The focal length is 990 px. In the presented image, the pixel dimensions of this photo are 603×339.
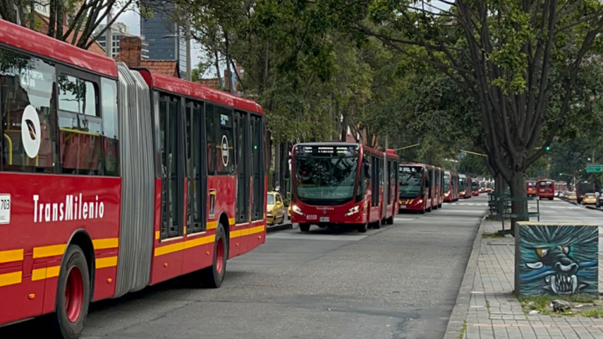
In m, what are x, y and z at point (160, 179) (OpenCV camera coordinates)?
(-1.71, 0.12, 11.98)

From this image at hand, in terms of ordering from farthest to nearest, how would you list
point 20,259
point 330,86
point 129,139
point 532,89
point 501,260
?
point 330,86
point 532,89
point 501,260
point 129,139
point 20,259

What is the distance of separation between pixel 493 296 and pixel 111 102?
575 centimetres

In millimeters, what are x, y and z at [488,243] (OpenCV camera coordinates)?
(4957, 1959, 26188)

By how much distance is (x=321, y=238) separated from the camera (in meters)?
29.5

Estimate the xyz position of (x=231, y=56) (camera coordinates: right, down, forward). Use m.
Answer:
(-3.01, -4.90, 42.66)

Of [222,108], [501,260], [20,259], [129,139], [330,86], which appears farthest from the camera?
[330,86]

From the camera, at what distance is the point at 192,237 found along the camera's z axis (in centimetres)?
1336

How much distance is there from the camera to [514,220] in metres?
29.0

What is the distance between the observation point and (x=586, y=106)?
41.9 meters

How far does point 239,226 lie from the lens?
1617cm

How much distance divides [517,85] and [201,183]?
1246cm

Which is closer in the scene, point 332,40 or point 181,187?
point 181,187

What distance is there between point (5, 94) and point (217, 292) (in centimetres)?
695

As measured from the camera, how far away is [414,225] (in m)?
40.4

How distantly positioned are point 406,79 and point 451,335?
41.5m

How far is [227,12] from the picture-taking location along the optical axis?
23.3m

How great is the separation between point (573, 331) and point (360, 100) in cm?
4489

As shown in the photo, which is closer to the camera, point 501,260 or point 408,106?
point 501,260

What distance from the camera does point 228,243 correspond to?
15539 mm

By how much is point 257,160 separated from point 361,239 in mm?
12304

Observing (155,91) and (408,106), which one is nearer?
(155,91)

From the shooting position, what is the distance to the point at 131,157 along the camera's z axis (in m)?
11.0
